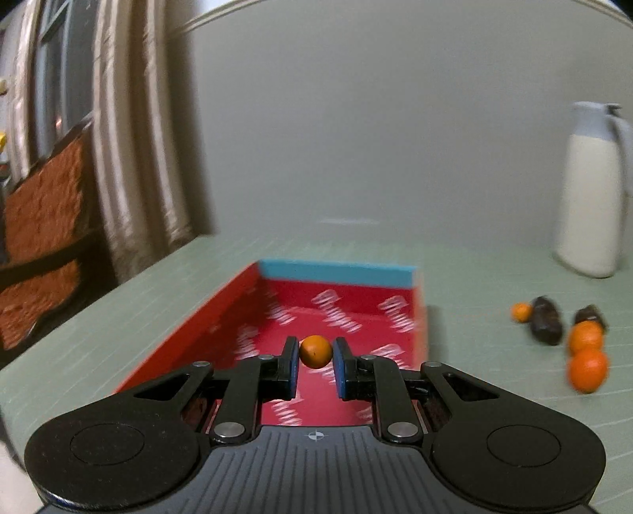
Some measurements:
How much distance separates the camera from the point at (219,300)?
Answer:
25 centimeters
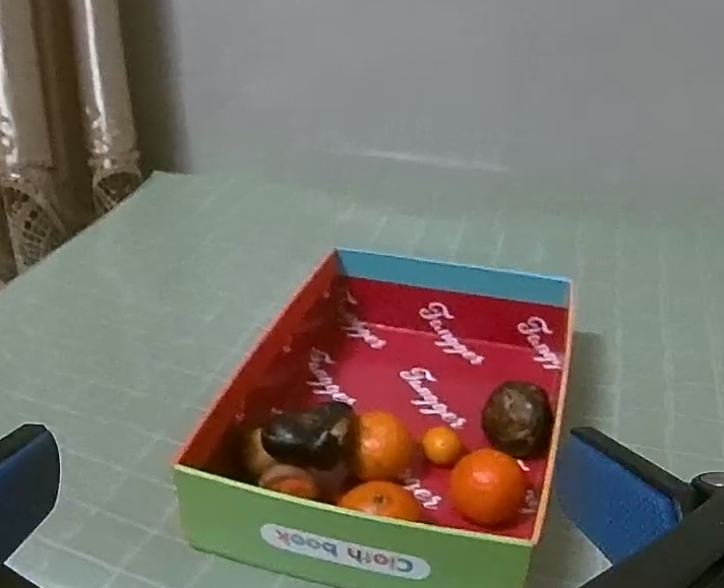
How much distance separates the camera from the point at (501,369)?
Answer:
49 centimeters
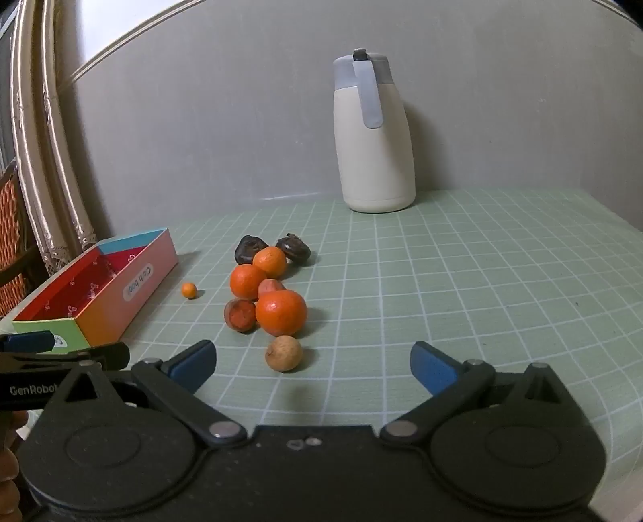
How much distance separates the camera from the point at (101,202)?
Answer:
72 centimeters
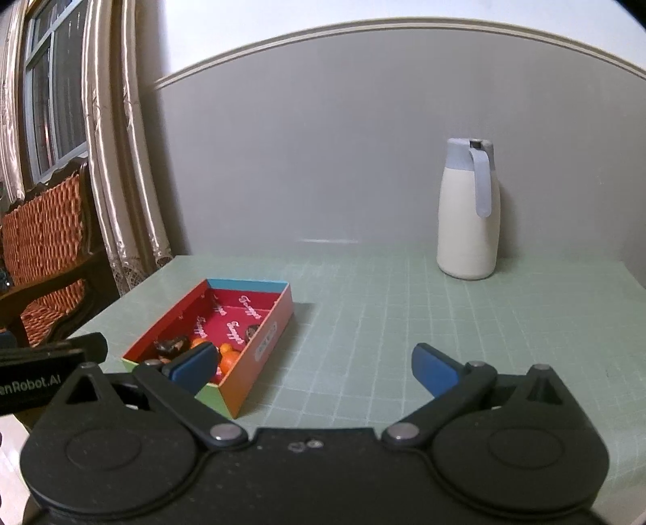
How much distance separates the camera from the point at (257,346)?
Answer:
37 centimeters
